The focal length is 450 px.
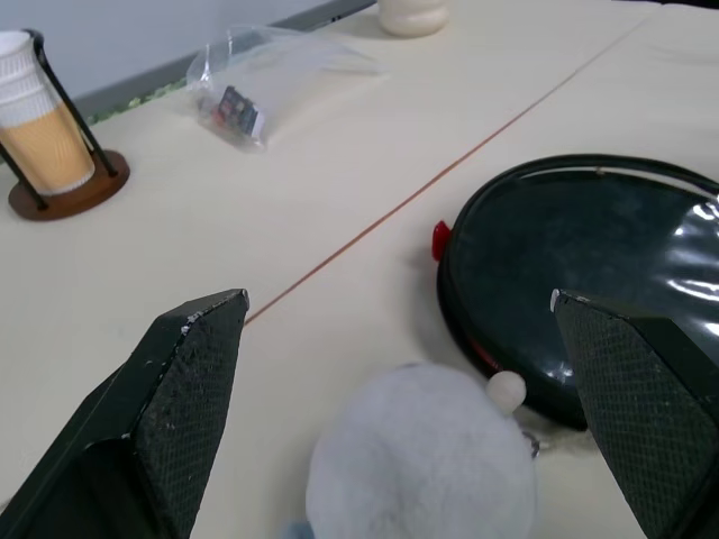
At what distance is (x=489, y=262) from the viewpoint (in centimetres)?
25.1

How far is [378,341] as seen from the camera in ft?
0.790

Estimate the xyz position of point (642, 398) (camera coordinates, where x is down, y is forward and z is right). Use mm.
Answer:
(20, 70, 46)

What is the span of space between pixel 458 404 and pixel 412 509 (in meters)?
0.038

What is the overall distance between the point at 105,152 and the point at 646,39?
0.603 meters

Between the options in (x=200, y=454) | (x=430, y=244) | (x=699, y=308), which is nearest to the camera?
(x=200, y=454)

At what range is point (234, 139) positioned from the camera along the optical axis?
0.428 meters

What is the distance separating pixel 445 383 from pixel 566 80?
0.410m

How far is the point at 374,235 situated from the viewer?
0.304 metres

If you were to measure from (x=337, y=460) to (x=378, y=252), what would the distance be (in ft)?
0.526

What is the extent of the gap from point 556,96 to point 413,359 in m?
0.334

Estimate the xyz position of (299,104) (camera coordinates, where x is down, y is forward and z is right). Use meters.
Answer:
(-0.177, 0.464, -0.061)

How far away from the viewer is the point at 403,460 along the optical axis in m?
0.146

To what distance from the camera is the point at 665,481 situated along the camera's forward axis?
0.064 meters

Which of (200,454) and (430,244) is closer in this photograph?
(200,454)

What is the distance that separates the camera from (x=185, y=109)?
48.9 centimetres

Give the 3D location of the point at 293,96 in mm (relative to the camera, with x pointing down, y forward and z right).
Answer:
(-190, 472, -68)

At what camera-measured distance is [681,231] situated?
25.8cm

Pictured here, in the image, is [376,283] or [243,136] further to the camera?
[243,136]

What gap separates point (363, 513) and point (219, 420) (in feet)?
0.263

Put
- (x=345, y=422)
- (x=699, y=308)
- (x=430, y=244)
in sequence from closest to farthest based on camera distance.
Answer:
1. (x=345, y=422)
2. (x=699, y=308)
3. (x=430, y=244)

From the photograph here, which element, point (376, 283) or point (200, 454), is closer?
point (200, 454)

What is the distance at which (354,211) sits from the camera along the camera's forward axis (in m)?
0.326
